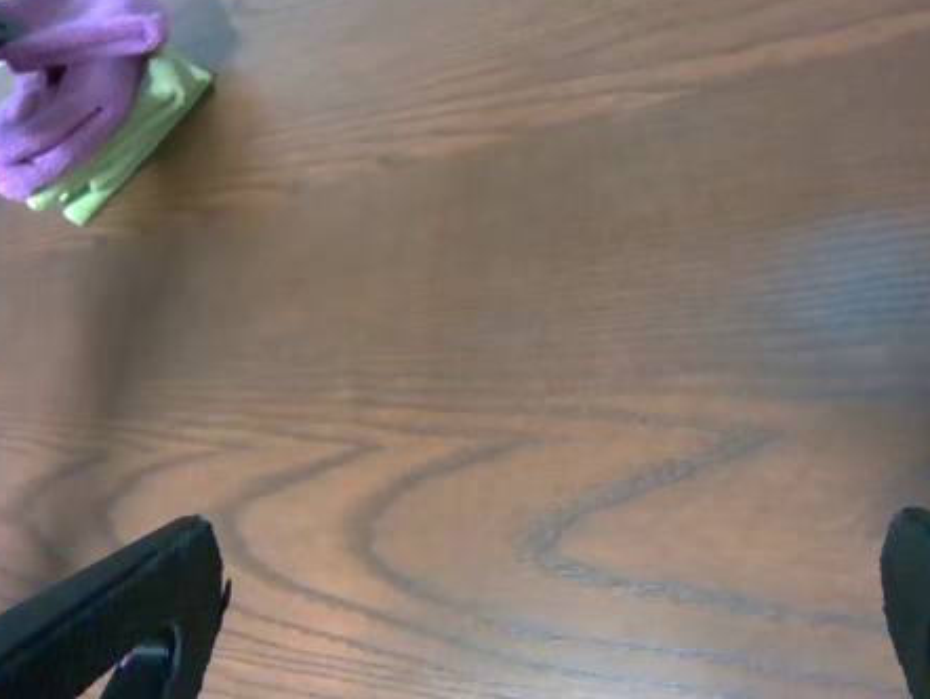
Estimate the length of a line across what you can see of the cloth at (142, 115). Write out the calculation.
Real size: about 15.9 cm
Edges: (64, 205), (188, 63)
Apparent size = sqrt((188 - 64)^2 + (205 - 63)^2) = 189 px
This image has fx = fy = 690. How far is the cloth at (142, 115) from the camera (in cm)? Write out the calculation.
Depth = focal length * real size / apparent size = 690 * 15.9 / 189 = 58.0 cm
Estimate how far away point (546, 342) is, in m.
0.323
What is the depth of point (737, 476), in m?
0.259
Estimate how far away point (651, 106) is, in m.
0.355
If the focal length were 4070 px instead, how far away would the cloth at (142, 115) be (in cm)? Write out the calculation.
Depth = focal length * real size / apparent size = 4070 * 15.9 / 189 = 342.4 cm
